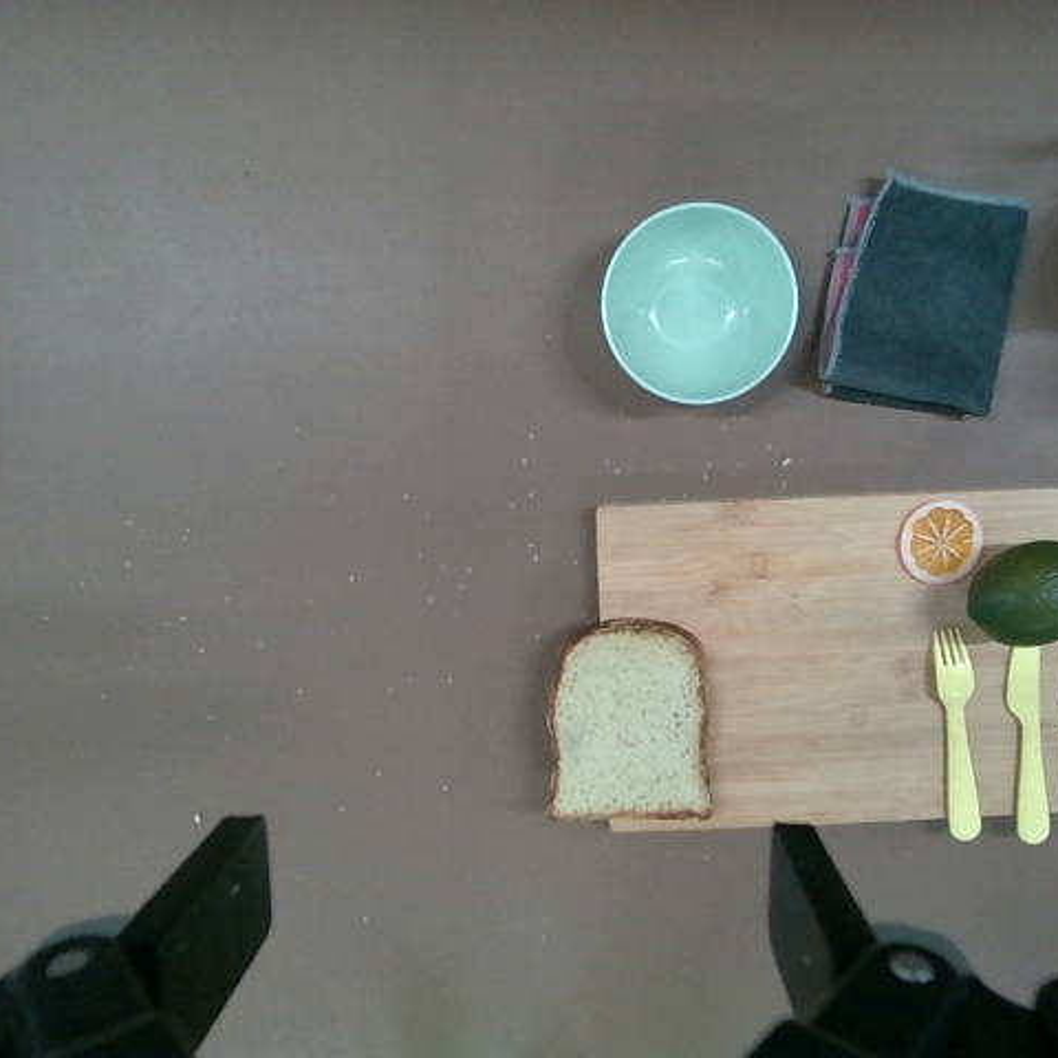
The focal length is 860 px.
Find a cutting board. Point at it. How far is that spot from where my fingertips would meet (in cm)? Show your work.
Where the fingertips would meet: at (526, 843), depth ≈ 16.4 cm
Cutting board: at (801, 605), depth ≈ 58.8 cm
Forward = object depth − fingertip depth = 58.8 − 16.4 = 42.4 cm
Right of the fingertips ≈ 16.1 cm
Down from the fingertips ≈ -1.0 cm
Total distance = √(forward² + right² + down²) = √(42.4² + 16.1² + (-1.0)²) = 45.4 cm
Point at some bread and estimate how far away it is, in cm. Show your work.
Pixel: (629, 710)
Edges: (630, 620), (630, 816)
Span in pixels = 816 − 620 = 196 px
Real span ≈ 13.9 cm
Depth = focal length × real span / span in pixels = 860 × 13.9 / 196 = 61.0 cm
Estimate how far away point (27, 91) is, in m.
0.554
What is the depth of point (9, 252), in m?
0.570
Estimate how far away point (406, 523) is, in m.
0.597
